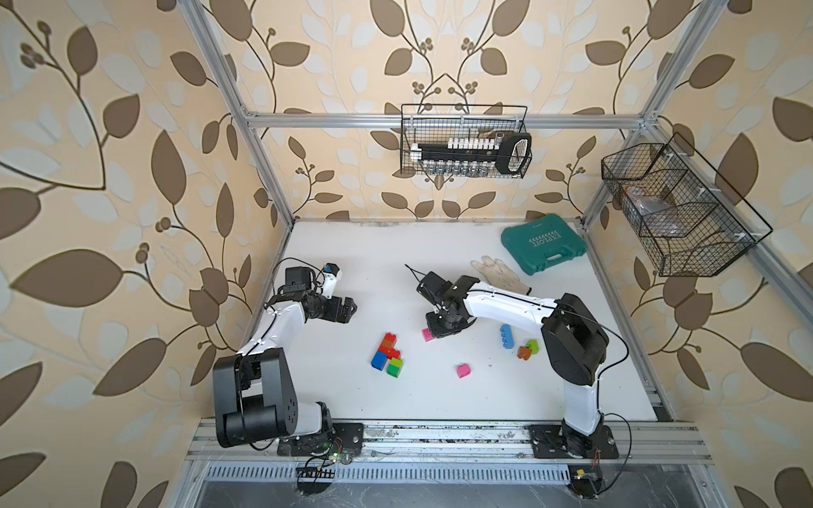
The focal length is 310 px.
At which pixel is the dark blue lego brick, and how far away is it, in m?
(379, 360), 0.879 m
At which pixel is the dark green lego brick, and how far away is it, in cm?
(393, 370), 84.5 cm
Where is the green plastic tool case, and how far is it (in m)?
(536, 243), 1.090 m
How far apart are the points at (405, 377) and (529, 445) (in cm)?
34.7
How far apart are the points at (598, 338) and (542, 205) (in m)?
0.773
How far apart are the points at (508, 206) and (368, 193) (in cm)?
54.2
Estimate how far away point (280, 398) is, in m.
0.453
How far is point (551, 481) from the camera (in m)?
0.709
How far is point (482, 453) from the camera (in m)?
0.746
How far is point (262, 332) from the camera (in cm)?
52.0
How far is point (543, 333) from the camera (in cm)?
49.8
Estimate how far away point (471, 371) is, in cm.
86.2
